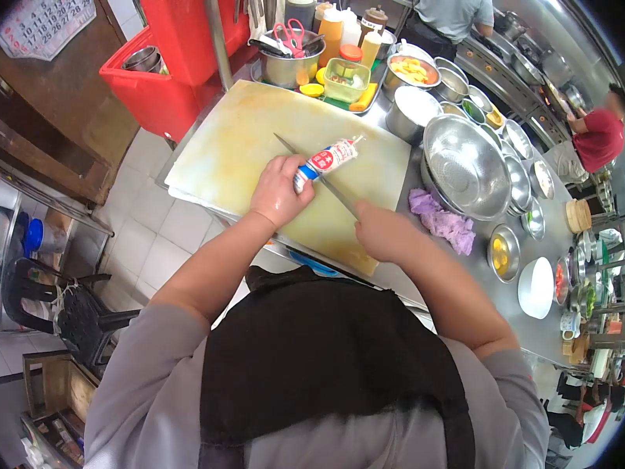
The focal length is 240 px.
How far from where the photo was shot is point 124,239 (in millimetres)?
1157

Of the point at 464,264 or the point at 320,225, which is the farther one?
the point at 464,264

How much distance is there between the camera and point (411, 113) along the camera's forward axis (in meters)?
0.48

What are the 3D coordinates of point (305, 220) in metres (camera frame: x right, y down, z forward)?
(-0.013, -0.026, 0.463)

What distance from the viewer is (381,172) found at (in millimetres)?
497

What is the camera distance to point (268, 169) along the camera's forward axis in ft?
1.38

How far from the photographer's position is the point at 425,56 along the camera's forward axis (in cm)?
56.7

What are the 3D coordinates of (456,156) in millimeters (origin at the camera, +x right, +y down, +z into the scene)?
(363, -196, 502)

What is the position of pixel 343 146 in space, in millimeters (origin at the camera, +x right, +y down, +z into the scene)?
(64, -177, 458)

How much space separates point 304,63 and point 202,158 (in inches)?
13.73

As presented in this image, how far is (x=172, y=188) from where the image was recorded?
18.15 inches

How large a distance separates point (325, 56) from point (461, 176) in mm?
479

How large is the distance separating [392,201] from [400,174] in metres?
0.07

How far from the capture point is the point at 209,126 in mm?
485

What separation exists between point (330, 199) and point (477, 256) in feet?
1.47

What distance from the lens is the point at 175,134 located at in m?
0.81

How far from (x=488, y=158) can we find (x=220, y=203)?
0.66 m

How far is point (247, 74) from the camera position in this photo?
548 millimetres

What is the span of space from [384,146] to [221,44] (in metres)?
0.45
